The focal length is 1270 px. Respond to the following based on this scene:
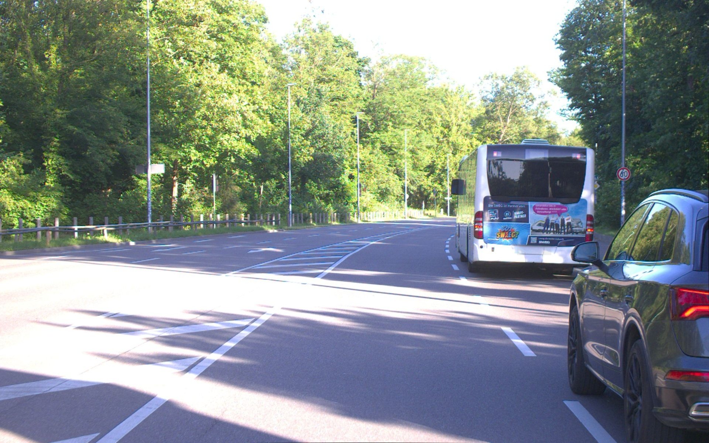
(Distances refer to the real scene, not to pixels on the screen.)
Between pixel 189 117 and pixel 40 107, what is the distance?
8980 mm

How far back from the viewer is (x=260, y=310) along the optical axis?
726 inches

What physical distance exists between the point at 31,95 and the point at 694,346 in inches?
2548

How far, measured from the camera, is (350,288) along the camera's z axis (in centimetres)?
2370

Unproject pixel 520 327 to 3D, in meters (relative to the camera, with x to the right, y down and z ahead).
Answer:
(2.25, 1.46, 16.89)

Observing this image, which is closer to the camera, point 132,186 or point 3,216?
point 3,216

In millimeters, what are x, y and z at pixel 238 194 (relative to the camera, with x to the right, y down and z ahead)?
(-7000, -1375, 77767)

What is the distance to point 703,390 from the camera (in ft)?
20.8

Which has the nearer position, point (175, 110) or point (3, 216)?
point (3, 216)

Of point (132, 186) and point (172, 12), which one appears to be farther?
point (172, 12)

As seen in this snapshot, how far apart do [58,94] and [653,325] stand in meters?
53.3

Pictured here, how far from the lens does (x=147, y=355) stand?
12866 mm

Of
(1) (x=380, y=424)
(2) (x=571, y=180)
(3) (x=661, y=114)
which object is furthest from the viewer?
(3) (x=661, y=114)

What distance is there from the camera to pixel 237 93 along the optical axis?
230 ft

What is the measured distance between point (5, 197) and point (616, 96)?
38.4 m

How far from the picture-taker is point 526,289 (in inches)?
976

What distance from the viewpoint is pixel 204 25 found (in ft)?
240

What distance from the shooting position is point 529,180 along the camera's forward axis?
26.0 meters

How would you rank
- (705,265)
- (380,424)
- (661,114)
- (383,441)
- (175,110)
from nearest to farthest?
1. (705,265)
2. (383,441)
3. (380,424)
4. (661,114)
5. (175,110)

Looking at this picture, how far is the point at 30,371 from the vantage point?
11518 mm

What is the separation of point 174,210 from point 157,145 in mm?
3532

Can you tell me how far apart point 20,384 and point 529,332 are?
761 centimetres

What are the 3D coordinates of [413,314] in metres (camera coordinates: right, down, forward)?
(0.90, 1.42, 18.56)
